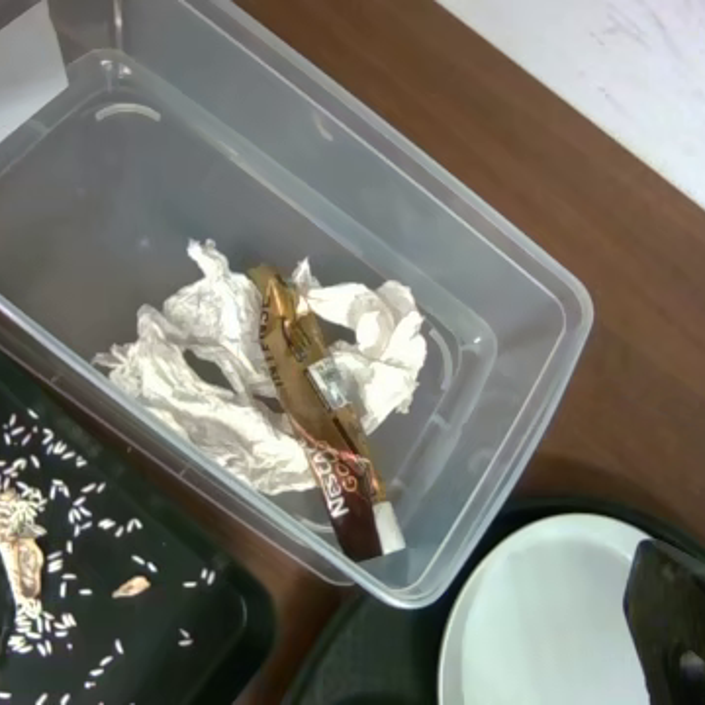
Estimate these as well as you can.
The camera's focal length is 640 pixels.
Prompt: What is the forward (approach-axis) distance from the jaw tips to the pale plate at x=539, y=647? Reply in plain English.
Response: I'd say 18.6 centimeters.

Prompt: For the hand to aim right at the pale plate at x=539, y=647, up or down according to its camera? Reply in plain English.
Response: It's down.

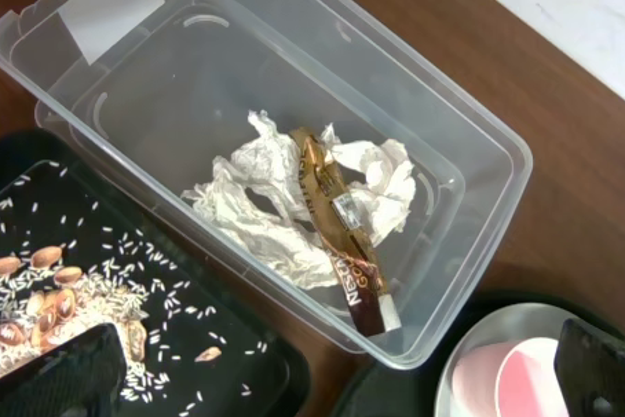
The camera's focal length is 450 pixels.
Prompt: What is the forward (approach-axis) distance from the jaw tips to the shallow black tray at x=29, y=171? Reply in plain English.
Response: I'd say 22.9 centimeters.

